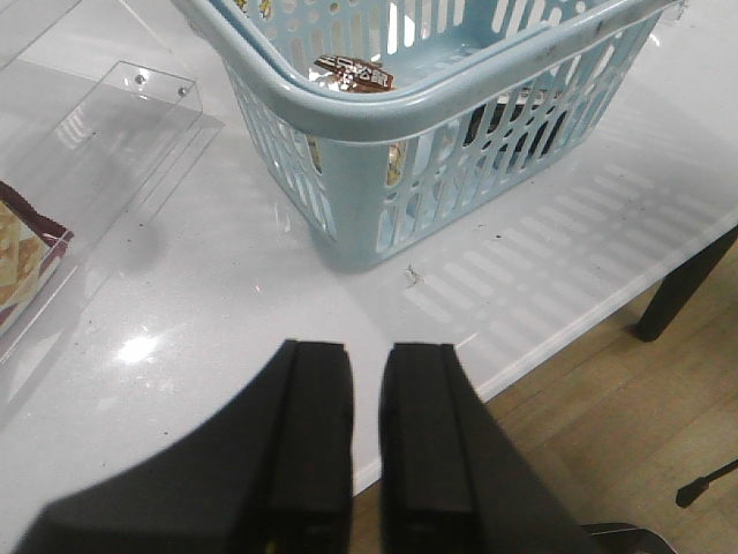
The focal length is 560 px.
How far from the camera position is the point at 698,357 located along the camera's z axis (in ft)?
3.904

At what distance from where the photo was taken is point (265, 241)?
0.433 meters

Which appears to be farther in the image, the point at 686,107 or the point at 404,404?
the point at 686,107

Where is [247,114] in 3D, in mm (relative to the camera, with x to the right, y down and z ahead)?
(-90, -100, 417)

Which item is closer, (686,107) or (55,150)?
(55,150)

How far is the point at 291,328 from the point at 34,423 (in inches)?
6.60

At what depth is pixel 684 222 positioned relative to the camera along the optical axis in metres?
0.446

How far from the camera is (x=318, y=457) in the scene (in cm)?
8.0

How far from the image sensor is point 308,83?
259mm

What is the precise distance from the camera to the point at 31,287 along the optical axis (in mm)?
391

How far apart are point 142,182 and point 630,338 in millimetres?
1083

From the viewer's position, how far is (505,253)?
42.8 cm

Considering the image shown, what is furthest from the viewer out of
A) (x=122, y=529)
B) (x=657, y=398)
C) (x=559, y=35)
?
(x=657, y=398)

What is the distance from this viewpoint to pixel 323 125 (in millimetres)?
255

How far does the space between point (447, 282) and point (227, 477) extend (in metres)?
0.352

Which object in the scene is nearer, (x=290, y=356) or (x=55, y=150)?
(x=290, y=356)

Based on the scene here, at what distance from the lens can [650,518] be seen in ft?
3.338

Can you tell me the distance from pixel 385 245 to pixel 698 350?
107.2 centimetres

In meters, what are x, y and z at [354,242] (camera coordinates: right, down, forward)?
(-0.010, -0.006, 0.382)

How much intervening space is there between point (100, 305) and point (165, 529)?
0.380 m

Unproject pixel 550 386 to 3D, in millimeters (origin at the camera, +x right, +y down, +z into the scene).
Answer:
(368, 274, 1159)

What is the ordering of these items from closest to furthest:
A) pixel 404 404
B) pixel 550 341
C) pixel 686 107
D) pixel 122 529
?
pixel 122 529 → pixel 404 404 → pixel 550 341 → pixel 686 107

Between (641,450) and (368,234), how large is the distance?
0.964 metres
